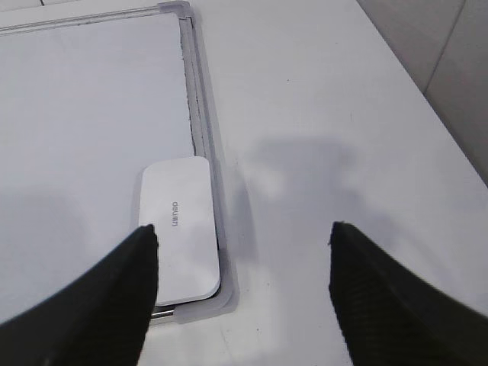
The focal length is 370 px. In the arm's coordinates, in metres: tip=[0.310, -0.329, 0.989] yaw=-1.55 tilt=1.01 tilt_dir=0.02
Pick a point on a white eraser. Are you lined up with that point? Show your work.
White eraser: pixel (180, 229)
Where the gripper would land if lowered vertically: (240, 346)
Error right in the picture ≈ -0.047 m
Error up in the picture ≈ 0.080 m
Picture right, in the arm's axes = (cos(yaw), sin(yaw)) = (cos(-1.55), sin(-1.55)) = (0.021, -1.000)
Picture up, in the arm's axes = (-sin(yaw), cos(yaw)) = (1.000, 0.021)
Move = error right * picture right + error up * picture up = -0.047 * (0.021, -1.000) + 0.080 * (1.000, 0.021) = (0.079, 0.049) m
Goal = tip + move = (0.310, -0.329) + (0.079, 0.049) = (0.389, -0.280) m
Distance to move = sqrt(0.079^2 + 0.049^2) = 0.093 m
Lined up (within 0.02 m)? 0.093 >= 0.02, so no
